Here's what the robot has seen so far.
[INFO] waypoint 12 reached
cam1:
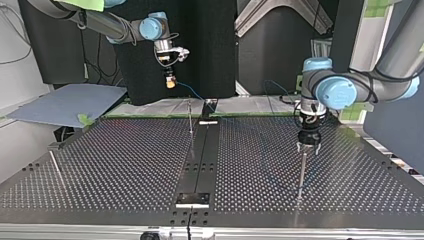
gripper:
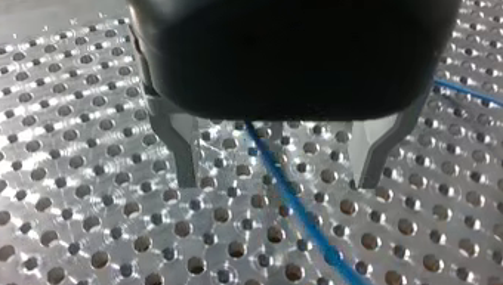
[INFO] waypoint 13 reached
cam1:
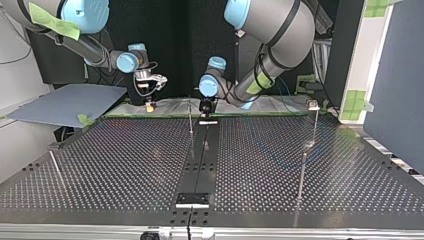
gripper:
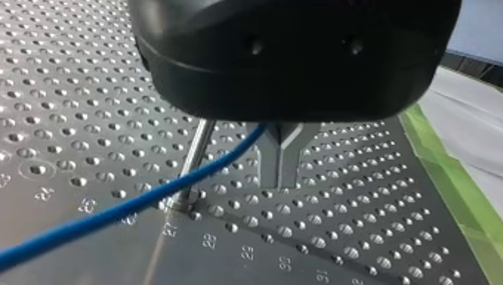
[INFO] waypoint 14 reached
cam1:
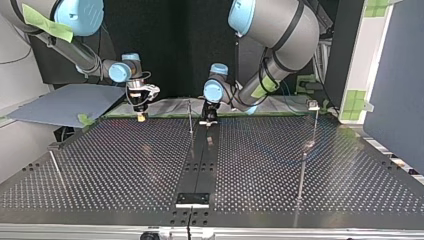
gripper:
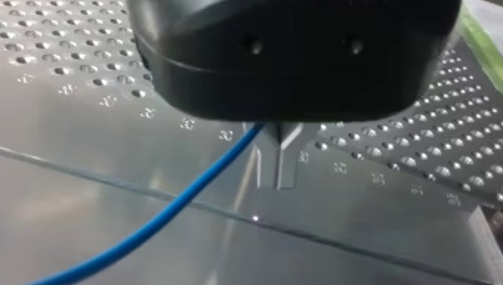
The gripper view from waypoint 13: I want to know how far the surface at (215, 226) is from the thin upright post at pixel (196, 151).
About 4.1 cm
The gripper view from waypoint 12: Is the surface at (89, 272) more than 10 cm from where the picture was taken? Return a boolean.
True
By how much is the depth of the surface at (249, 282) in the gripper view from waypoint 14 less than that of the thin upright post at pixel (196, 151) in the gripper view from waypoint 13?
6.6 cm
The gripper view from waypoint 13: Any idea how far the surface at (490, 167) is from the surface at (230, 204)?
About 31.7 cm
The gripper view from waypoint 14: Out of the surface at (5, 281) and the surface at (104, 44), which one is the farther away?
The surface at (104, 44)
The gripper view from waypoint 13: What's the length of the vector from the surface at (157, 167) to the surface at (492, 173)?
About 33.9 cm
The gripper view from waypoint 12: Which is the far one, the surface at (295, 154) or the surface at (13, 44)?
The surface at (13, 44)
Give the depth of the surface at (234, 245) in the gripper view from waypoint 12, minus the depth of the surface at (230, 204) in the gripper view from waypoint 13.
-4.1 cm
